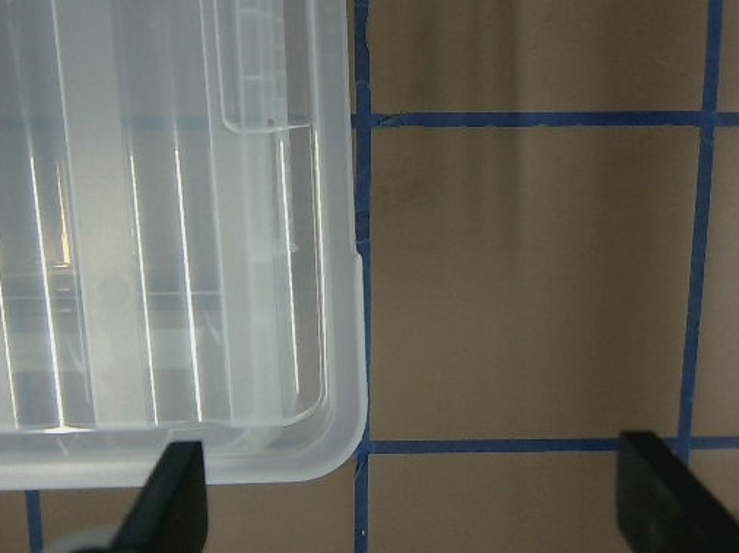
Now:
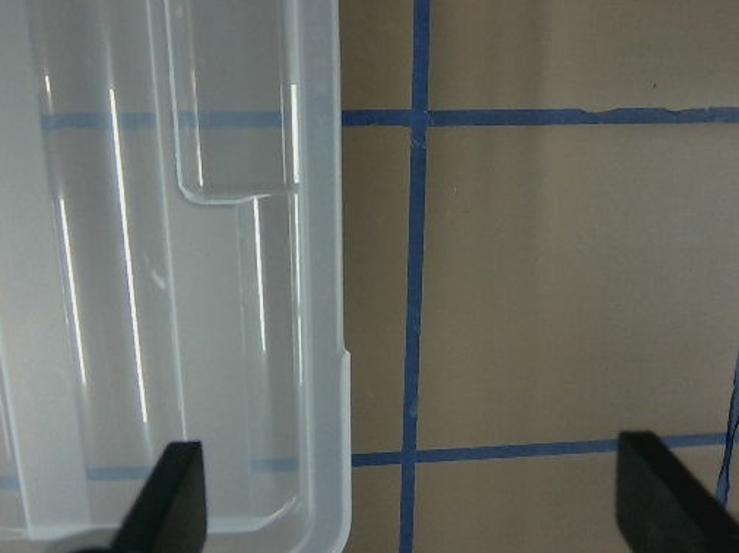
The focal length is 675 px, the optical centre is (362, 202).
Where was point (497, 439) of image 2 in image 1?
out of view
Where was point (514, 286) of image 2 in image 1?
out of view
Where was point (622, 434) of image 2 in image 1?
on the gripper
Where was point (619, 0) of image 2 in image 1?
out of view
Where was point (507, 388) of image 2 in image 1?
out of view
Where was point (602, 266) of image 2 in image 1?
out of view
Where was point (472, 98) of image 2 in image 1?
out of view
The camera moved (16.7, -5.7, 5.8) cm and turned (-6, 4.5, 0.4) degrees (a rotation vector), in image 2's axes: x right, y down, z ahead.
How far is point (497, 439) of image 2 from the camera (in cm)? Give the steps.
Same point in image 1: out of view, so can't triangulate
Depth by eye ≈ 48.1 cm
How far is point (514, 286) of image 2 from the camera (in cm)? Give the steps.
Same point in image 1: out of view, so can't triangulate
Depth by eye ≈ 45.2 cm
